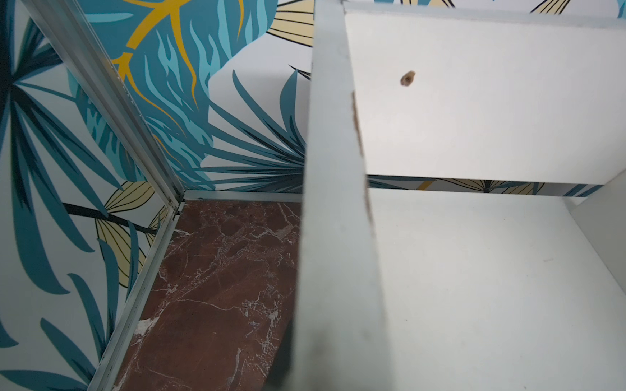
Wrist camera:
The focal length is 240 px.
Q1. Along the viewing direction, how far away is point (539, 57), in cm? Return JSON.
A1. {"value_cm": 9.8}

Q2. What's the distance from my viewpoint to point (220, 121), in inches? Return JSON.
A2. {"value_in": 15.4}

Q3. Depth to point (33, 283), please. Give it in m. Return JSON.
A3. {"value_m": 0.275}

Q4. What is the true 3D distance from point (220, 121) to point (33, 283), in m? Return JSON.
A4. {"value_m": 0.283}

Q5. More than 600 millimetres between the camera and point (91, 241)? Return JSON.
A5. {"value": false}

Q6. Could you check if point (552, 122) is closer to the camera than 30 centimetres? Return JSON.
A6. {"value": true}

